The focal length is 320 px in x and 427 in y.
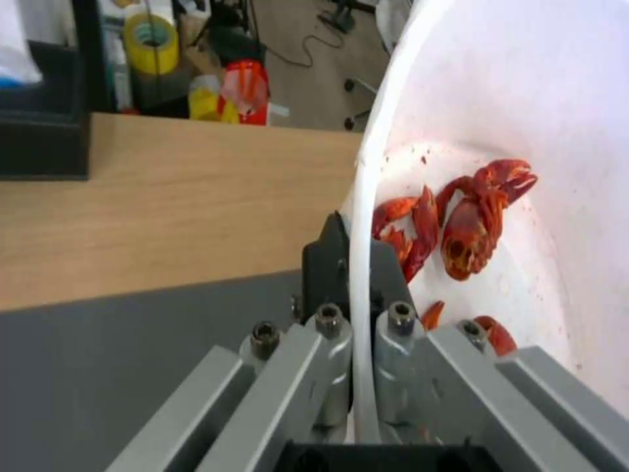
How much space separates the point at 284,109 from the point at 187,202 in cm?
156.4

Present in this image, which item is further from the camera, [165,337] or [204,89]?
[204,89]

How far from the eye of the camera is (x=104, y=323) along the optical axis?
418 mm

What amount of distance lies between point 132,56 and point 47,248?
1.633ft

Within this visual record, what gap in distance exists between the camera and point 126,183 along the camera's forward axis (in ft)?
1.700

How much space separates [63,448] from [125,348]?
98 mm

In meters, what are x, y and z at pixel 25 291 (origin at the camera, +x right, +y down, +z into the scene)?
(-0.367, 0.049, 0.402)

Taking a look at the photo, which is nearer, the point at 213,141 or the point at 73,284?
the point at 73,284

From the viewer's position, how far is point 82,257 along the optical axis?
1.459 ft

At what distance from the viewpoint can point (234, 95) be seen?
1.548 meters

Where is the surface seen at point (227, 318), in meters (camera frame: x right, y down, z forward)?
(-0.129, 0.090, 0.480)

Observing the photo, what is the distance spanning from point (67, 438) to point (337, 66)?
2483mm

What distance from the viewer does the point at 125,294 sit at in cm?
44.3

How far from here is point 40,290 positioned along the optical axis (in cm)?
40.8

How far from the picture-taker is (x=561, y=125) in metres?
0.197

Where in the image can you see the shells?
(468, 226)

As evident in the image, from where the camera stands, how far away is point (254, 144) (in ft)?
2.174

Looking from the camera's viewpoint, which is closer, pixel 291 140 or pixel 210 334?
pixel 210 334
